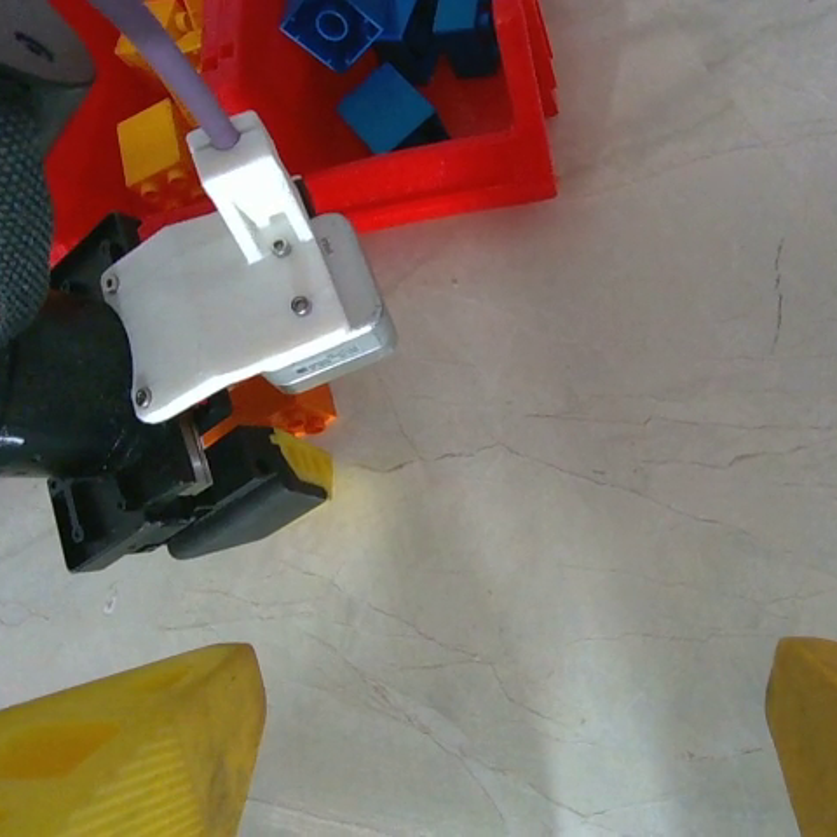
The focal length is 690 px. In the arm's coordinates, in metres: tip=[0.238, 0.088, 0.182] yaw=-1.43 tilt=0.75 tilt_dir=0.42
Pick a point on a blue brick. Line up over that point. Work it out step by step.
Blue brick: pixel (459, 42)
Going straight down, the gripper lands at: (632, 628)
Gap right in the picture: about -0.056 m
Gap up in the picture: about 0.245 m
Picture right, in the arm's axes = (cos(yaw), sin(yaw)) = (cos(-1.43), sin(-1.43)) = (0.140, -0.990)
Picture up, in the arm's axes = (-sin(yaw), cos(yaw)) = (0.990, 0.140)
Move = gap right * picture right + gap up * picture up = -0.056 * (0.140, -0.990) + 0.245 * (0.990, 0.140) = (0.235, 0.090) m
Target = tip + move = (0.238, 0.088) + (0.235, 0.090) = (0.473, 0.178) m
Distance to move = sqrt(0.235^2 + 0.090^2) = 0.252 m
Lined up to begin with (within 0.02 m)? 0.252 >= 0.02, so no
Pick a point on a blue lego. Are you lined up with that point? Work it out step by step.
Blue lego: pixel (389, 114)
Going straight down, the gripper lands at: (632, 628)
Gap right in the picture: about -0.084 m
Gap up in the picture: about 0.210 m
Picture right, in the arm's axes = (cos(yaw), sin(yaw)) = (cos(-1.43), sin(-1.43)) = (0.140, -0.990)
Picture up, in the arm's axes = (-sin(yaw), cos(yaw)) = (0.990, 0.140)
Move = gap right * picture right + gap up * picture up = -0.084 * (0.140, -0.990) + 0.210 * (0.990, 0.140) = (0.196, 0.113) m
Target = tip + move = (0.238, 0.088) + (0.196, 0.113) = (0.434, 0.201) m
Distance to move = sqrt(0.196^2 + 0.113^2) = 0.226 m
Lined up (within 0.02 m)? 0.226 >= 0.02, so no
